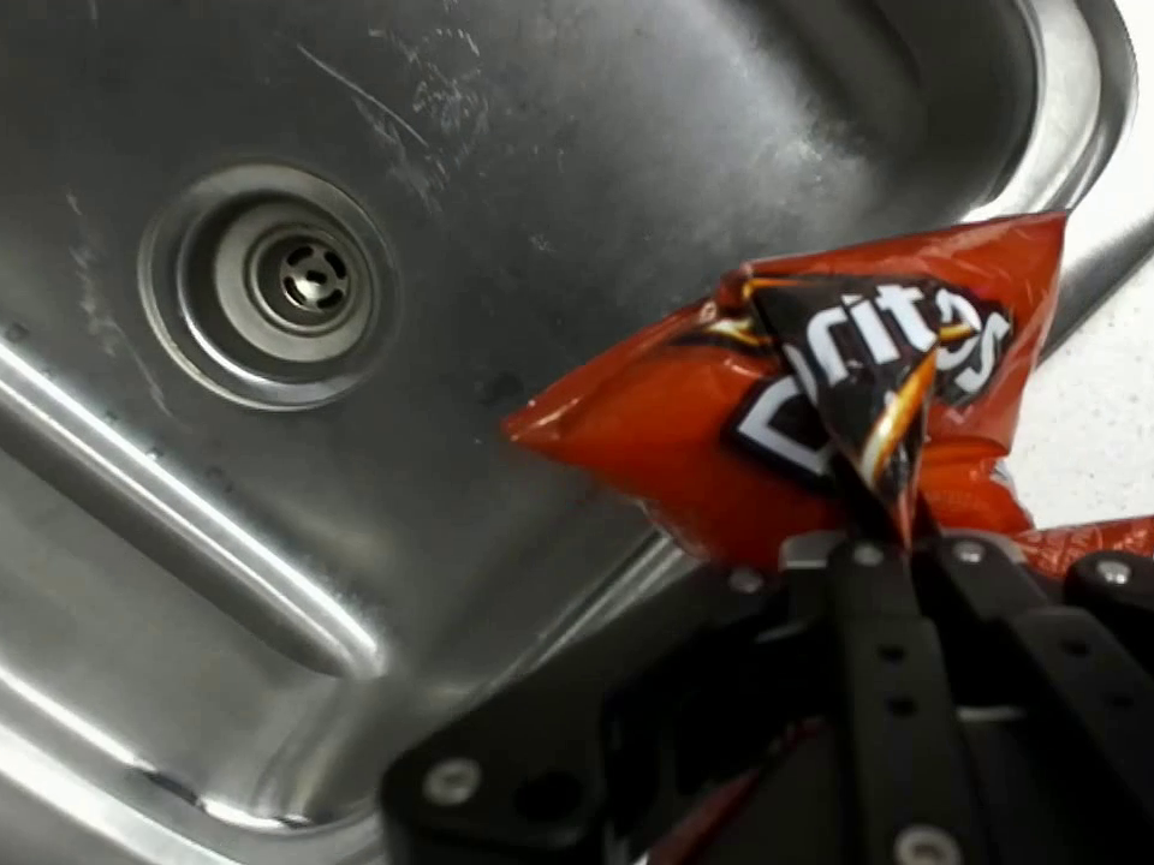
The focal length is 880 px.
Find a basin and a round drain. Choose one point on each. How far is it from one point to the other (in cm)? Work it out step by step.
Basin: pixel (313, 214), depth: about 41.4 cm
Round drain: pixel (265, 260), depth: about 43.2 cm
Difference in the image plane: about 3.7 cm
Depth difference = 43.2 - 41.4 = 1.8 cm
Straight-line distance = sqrt(difference in the image plane^2 + depth difference^2) = sqrt(3.7^2 + 1.8^2) = 4.1 cm
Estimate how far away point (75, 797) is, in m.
0.329
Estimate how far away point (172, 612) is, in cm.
39.8
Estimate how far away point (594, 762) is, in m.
0.086
